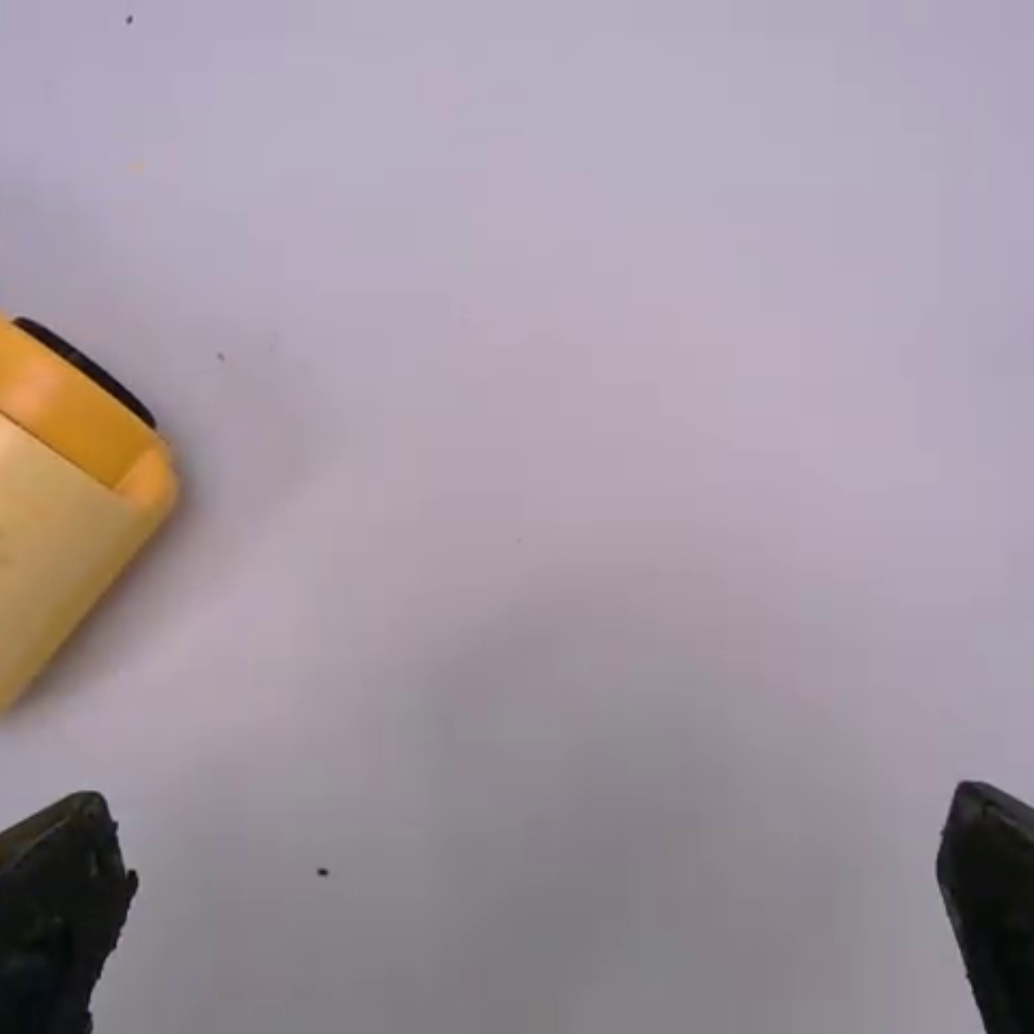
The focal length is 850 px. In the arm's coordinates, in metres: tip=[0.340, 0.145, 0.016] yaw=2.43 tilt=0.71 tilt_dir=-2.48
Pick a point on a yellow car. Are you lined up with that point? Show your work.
Yellow car: at (3, 474)
Spot straight below the gripper: (480, 801)
Gap right in the image ≈ -0.070 m
Gap up in the image ≈ 0.046 m
Image right, in the arm's axes = (cos(yaw), sin(yaw)) = (cos(2.43), sin(2.43)) = (-0.757, 0.653)
Image up, in the arm's axes = (-sin(yaw), cos(yaw)) = (-0.653, -0.757)
Move = gap right * image right + gap up * image up = -0.070 * (-0.757, 0.653) + 0.046 * (-0.653, -0.757) = (0.023, -0.081) m
Goal = tip + move = (0.340, 0.145) + (0.023, -0.081) = (0.363, 0.064) m
Distance to move = sqrt(0.023^2 + (-0.081)^2) = 0.084 m
Lined up (within 0.02 m)? 0.084 >= 0.02, so no
